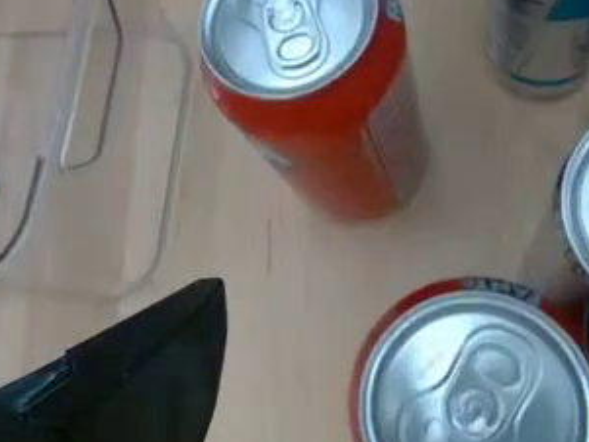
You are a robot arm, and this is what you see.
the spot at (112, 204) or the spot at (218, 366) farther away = The spot at (112, 204)
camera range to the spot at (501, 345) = 14.3cm
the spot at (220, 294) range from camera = 10.8cm
